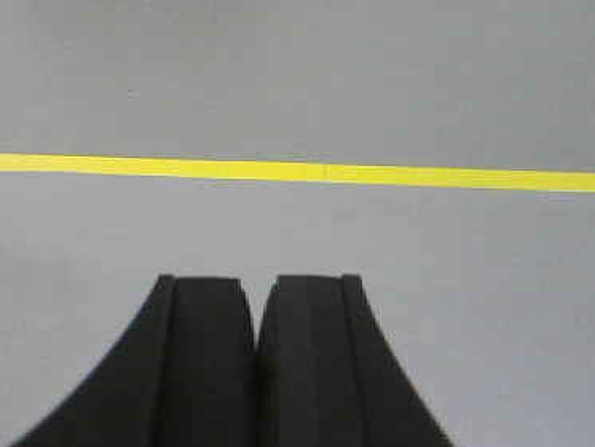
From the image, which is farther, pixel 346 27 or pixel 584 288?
pixel 346 27

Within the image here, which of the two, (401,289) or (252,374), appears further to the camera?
(401,289)

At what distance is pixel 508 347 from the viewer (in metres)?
1.21

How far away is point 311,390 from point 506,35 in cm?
189.8

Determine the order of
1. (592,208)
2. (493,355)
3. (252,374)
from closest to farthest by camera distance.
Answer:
(252,374), (493,355), (592,208)

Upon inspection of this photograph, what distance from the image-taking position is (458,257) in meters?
1.34

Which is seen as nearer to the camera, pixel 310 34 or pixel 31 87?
pixel 31 87

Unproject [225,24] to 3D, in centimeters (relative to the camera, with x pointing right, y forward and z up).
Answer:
(-18.2, 195.4, 50.2)

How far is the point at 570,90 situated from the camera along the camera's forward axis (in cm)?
169.4

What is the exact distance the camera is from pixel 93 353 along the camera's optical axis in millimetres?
1197

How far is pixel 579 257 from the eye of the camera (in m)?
1.33

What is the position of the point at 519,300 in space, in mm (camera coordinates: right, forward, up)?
(342, 1267, -117)

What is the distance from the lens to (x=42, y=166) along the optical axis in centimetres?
154.8

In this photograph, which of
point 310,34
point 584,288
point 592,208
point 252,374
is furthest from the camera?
point 310,34

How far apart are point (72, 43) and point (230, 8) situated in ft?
1.37

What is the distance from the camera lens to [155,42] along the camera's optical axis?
190.2 cm

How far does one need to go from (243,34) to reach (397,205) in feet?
2.36

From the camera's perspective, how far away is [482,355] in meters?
1.20

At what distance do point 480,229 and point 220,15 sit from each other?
3.159ft

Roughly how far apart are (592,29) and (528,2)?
0.620 ft

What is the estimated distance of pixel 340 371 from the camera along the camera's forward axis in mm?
102

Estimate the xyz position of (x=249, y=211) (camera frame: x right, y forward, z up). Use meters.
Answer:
(-0.087, 1.435, 0.022)

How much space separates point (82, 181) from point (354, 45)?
0.74m
